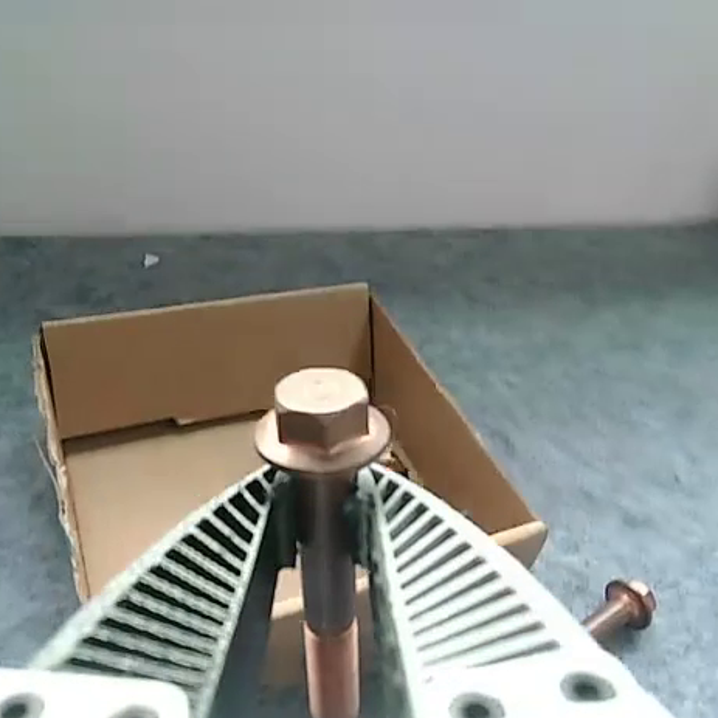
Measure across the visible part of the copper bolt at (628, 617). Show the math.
Real size ≈ 1.9 cm
Edges: (605, 602), (644, 627)
Size in pixels = √((644 − 605)² + (627 − 602)²) = 46 px
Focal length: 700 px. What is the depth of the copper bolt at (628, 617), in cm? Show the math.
Distance from the camera = focal length × real size ÷ size in pixels = 700 × 1.9 ÷ 46 = 28.9 cm
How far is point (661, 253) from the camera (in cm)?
54.0
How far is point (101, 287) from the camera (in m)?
0.404
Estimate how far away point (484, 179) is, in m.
0.505
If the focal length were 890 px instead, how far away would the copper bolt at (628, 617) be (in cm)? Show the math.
Distance from the camera = focal length × real size ÷ size in pixels = 890 × 1.9 ÷ 46 = 36.8 cm
